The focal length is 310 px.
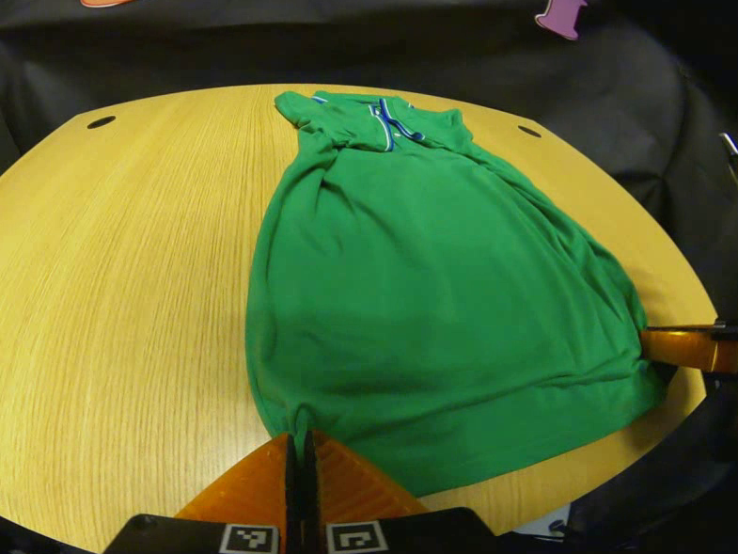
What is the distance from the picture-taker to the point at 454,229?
8.85 inches

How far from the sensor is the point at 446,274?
19.2cm

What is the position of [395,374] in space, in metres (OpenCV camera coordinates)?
(0.015, 0.055, 0.145)

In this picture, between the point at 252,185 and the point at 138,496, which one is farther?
the point at 252,185

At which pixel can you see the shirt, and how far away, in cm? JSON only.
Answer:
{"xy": [426, 297], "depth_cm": 17.8}

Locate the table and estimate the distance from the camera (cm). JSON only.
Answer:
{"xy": [78, 308], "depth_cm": 12.1}

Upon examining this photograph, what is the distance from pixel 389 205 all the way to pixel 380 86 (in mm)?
520

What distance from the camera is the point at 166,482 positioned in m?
0.087

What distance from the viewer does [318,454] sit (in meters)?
0.097

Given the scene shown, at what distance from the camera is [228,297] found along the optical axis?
15.7 cm

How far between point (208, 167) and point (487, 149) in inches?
14.08

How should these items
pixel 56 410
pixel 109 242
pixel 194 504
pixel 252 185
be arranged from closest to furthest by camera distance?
1. pixel 194 504
2. pixel 56 410
3. pixel 109 242
4. pixel 252 185

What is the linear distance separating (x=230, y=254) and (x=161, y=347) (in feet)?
0.263

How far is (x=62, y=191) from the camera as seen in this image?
17.5 cm

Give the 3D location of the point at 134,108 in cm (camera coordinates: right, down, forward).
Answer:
(-37.4, -35.7, 33.0)

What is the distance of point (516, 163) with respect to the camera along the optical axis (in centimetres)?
36.9

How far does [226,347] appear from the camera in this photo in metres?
0.140

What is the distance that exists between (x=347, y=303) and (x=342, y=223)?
73mm

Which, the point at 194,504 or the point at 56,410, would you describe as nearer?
the point at 194,504
